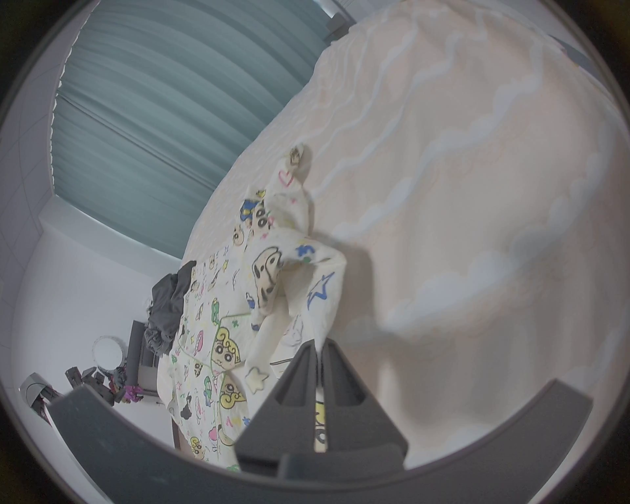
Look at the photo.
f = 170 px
depth from camera for point (204,375)
(in mm) about 205 mm
what depth is point (362,145) at
(in mm) about 160 mm
Work out whether point (394,261) or point (371,196) is the more distant one. point (371,196)
What's the depth of point (208,326) in this frame? (in mm) about 250 mm
Estimate the camera's range to point (211,168). (in mm) about 1360 mm
